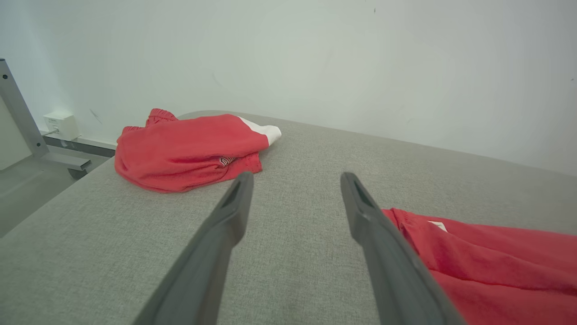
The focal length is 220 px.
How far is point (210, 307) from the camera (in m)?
0.062
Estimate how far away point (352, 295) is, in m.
0.188
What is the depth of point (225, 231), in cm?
7.8
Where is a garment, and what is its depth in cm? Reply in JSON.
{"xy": [179, 156], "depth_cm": 25.9}
